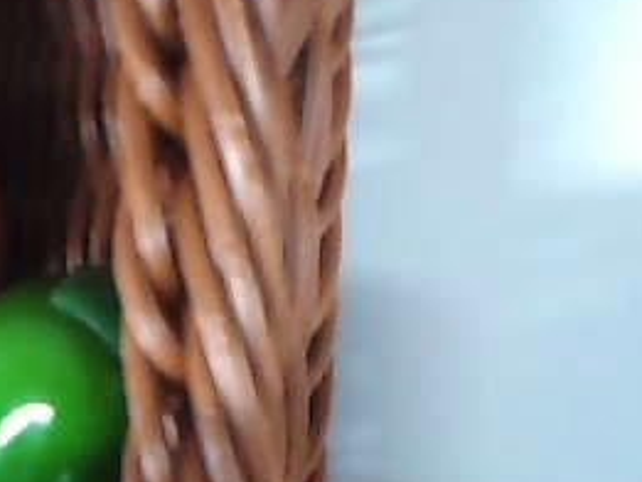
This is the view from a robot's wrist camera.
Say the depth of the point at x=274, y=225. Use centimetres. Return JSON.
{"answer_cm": 9.7}
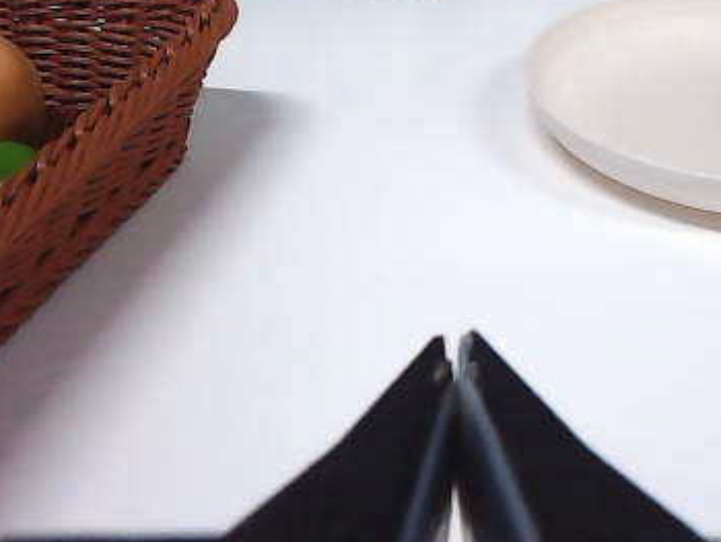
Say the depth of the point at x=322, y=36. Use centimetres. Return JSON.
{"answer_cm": 52.3}
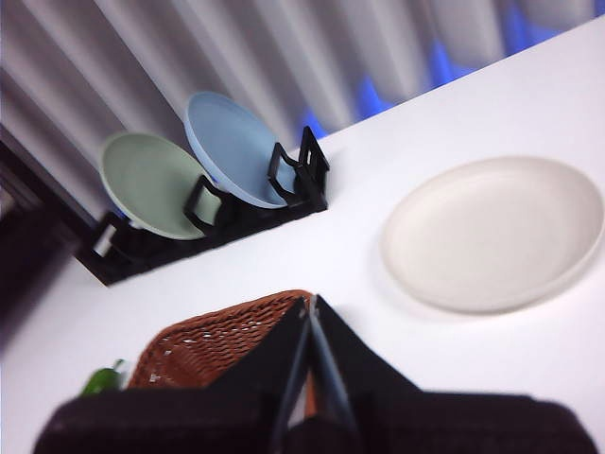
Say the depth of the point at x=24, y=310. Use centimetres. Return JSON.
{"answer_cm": 80.5}
